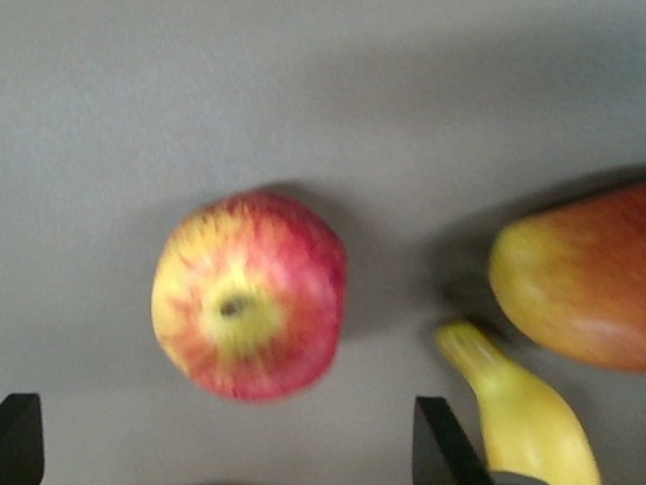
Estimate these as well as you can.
**Left or right: where is the banana relative to the jaws? Format: JSON**
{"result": "right"}

**What's the left-right separation from the fingertips to the apple at pixel (249, 282) in centimeters? Format: JSON Positive means left.**
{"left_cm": -0.5}

**How far forward is the banana, measured from the fingertips along where the gripper points in centimeters? Format: JSON**
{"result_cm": 6.4}

**How big a vertical shift, in the gripper's own frame, aims the gripper at the banana in centimeters? Format: JSON Count up as positive.**
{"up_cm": -3.4}

**The apple at pixel (249, 282) — depth in centimeters? Format: JSON**
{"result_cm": 20.5}

